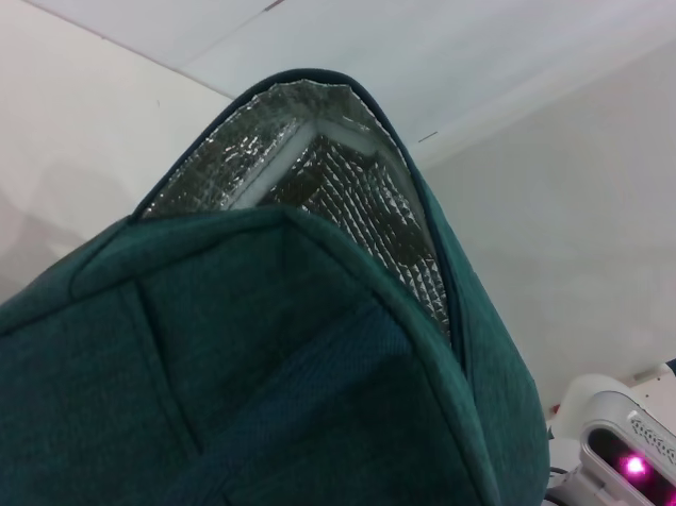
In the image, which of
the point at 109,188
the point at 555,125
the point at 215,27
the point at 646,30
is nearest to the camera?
the point at 109,188

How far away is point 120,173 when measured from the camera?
44.8 cm

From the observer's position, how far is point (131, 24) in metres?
0.502

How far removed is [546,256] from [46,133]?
127.4 centimetres

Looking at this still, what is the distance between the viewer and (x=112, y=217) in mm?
416

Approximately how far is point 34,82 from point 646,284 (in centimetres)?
135.6

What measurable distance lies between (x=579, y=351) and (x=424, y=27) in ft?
3.362

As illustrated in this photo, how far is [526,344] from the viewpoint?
1.536 metres

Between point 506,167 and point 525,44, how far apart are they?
0.565 metres

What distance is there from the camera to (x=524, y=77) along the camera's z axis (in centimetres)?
110.3

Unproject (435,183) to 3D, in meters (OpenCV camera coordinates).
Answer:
(0.229, -0.164, 1.522)

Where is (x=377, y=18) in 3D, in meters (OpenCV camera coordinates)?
(0.040, -0.237, 0.659)

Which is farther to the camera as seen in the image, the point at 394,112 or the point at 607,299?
the point at 607,299

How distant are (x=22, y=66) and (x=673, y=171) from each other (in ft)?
4.372

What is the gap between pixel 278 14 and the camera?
57.2 centimetres

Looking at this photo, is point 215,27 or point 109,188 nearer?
point 109,188

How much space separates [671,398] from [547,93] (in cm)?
71.3

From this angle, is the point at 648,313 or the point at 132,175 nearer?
the point at 132,175

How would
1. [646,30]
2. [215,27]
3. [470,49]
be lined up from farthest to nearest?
1. [646,30]
2. [470,49]
3. [215,27]

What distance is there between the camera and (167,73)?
1.929 feet

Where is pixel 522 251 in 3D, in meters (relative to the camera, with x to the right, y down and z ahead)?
(0.422, -0.004, 1.498)

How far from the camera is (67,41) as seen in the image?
0.460 metres

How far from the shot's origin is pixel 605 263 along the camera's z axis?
145.3 centimetres
